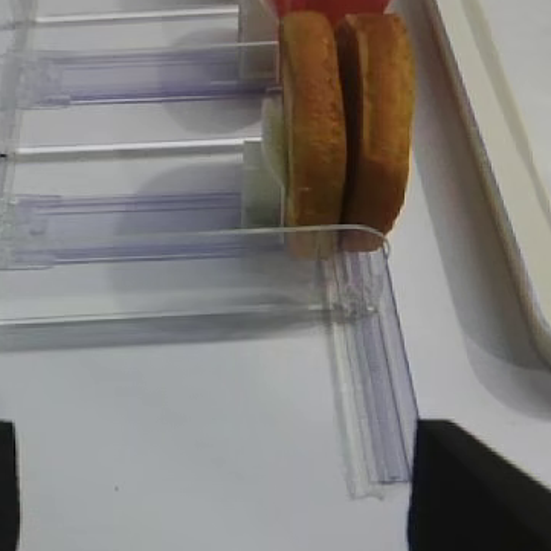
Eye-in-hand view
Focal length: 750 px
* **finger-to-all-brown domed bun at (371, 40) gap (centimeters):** 20.6
